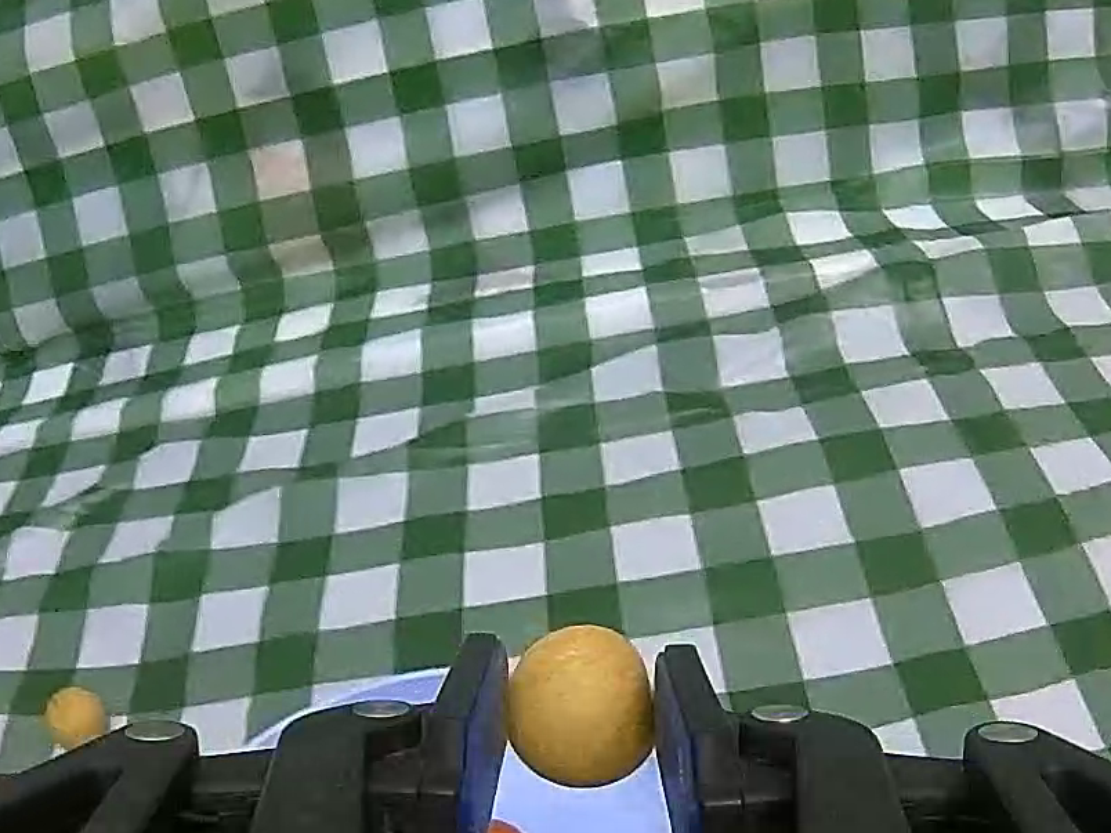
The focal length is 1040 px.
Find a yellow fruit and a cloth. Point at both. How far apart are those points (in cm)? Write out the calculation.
Yellow fruit: pixel (579, 696), depth: about 12.9 cm
Cloth: pixel (864, 123), depth: about 58.5 cm
Offset in the image plane: about 27.3 cm
Depth offset = 58.5 - 12.9 = 45.6 cm
Distance = sqrt(offset in the image plane^2 + depth offset^2) = sqrt(27.3^2 + 45.6^2) = 53.1 cm
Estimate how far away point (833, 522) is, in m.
0.407
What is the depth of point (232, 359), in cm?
58.5
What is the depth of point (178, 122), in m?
0.569
